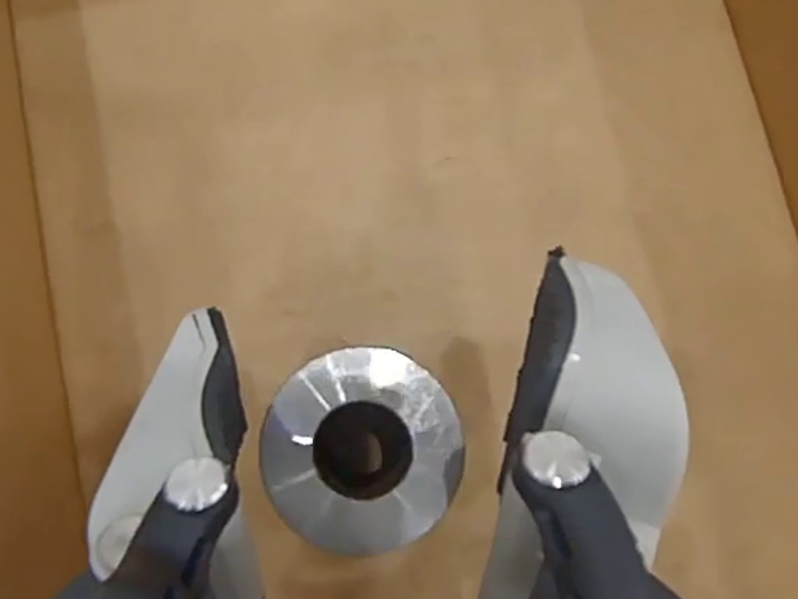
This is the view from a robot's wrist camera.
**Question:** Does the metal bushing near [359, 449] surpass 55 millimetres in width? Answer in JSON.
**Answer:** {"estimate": false}

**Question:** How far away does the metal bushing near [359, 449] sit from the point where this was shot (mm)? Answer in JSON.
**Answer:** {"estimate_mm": 123}

